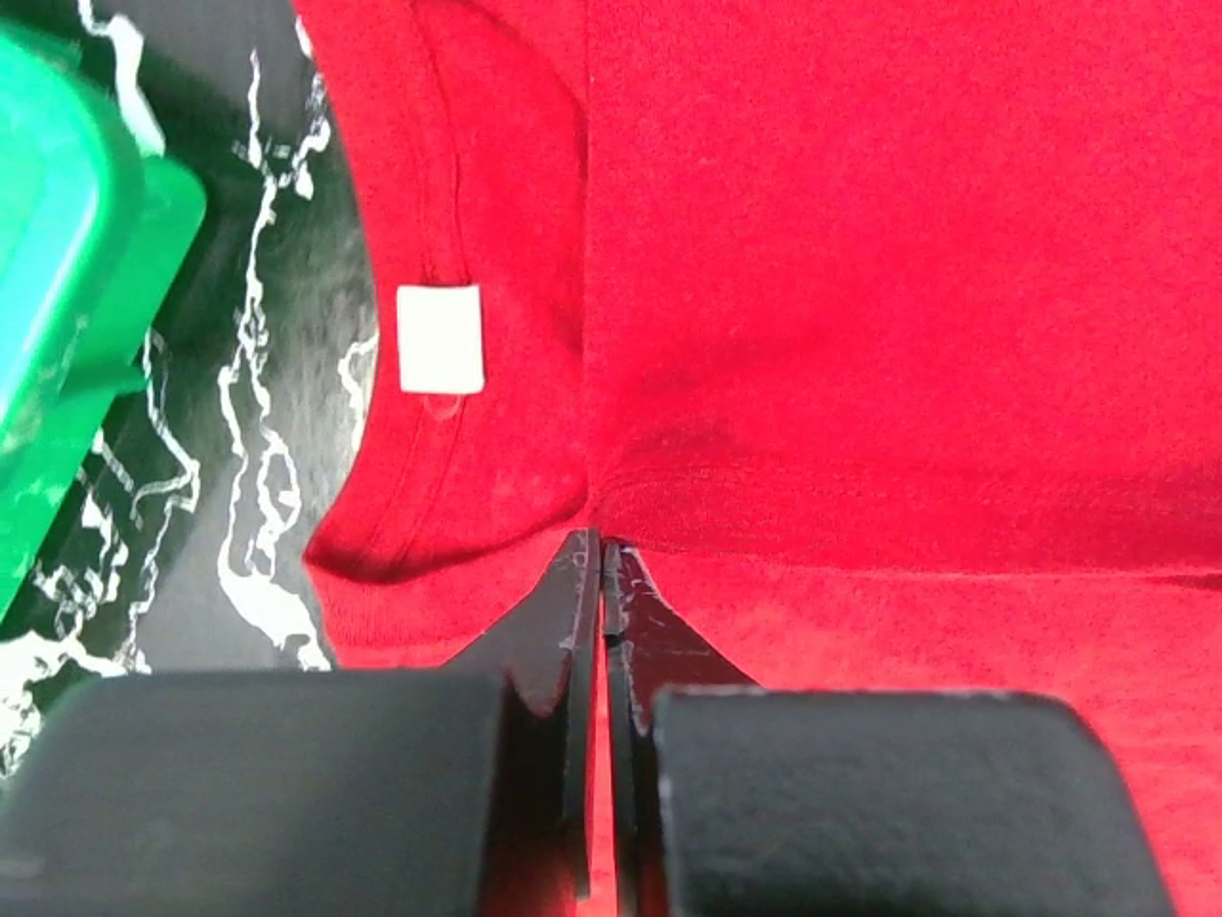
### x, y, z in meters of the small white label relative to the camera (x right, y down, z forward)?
(-0.043, -0.037, 0.185)

